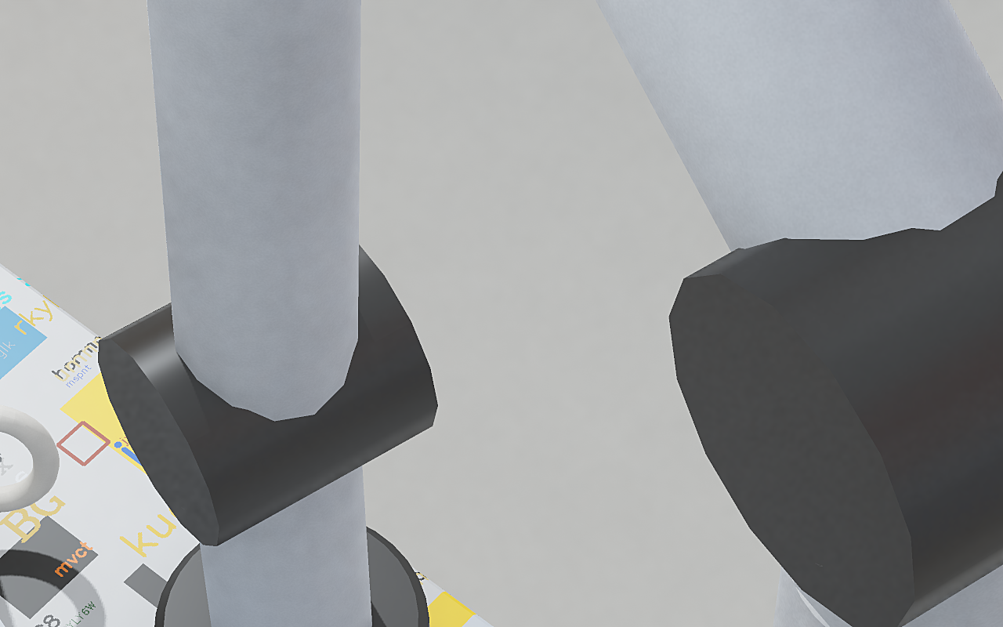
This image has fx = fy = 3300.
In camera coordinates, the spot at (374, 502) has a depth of 87 inches.
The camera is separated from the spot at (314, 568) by 45 inches.
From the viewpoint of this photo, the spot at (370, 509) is 87 inches away.
